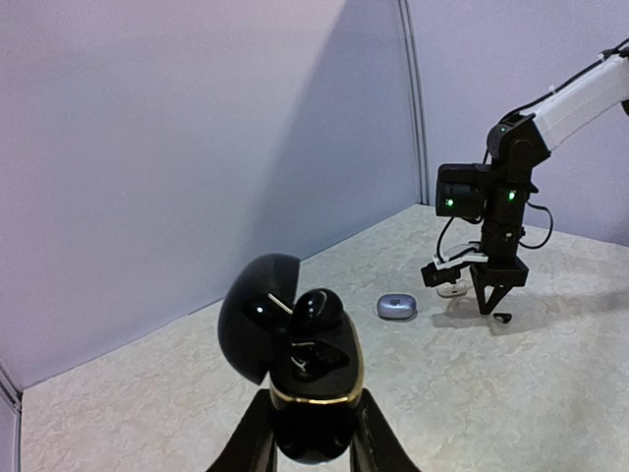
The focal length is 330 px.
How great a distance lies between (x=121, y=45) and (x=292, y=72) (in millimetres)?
360

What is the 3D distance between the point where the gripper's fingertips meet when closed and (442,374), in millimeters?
358

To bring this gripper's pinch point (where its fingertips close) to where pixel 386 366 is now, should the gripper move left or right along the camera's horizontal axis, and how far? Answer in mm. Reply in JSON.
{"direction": "right", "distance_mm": 100}

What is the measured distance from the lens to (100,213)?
1.589ft

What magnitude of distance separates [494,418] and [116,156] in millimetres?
655

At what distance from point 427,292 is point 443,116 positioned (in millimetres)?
593

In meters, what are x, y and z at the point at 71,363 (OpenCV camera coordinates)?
(-0.447, 0.245, 0.477)

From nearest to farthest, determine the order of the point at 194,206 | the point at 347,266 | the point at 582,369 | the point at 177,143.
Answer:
1. the point at 582,369
2. the point at 177,143
3. the point at 194,206
4. the point at 347,266

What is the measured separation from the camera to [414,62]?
0.891m

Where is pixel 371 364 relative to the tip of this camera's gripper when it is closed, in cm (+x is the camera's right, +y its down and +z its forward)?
(8.0, 12.7, 33.1)

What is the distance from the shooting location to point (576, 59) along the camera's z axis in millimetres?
533

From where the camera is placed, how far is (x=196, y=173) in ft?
1.907

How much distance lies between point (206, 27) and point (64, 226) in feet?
1.439

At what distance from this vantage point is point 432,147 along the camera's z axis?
97.1 centimetres

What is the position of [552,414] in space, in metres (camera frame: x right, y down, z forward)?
(0.274, 0.207, 0.271)

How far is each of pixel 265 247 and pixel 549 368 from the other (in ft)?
1.877

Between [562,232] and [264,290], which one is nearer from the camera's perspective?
[264,290]

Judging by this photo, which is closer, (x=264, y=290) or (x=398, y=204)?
(x=264, y=290)

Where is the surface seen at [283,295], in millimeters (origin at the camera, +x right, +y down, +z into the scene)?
(-7, 16, 83)

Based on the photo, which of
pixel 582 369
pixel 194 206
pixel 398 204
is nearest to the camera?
pixel 582 369

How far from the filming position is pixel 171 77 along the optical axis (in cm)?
51.2

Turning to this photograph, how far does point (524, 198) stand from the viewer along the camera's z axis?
1.215 feet

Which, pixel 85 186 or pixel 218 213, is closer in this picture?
pixel 85 186

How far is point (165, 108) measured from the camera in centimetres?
52.0

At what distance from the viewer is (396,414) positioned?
337 mm

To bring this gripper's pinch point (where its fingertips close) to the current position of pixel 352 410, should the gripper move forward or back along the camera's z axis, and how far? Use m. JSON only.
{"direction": "back", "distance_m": 0.025}

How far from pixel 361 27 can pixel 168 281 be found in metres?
0.767
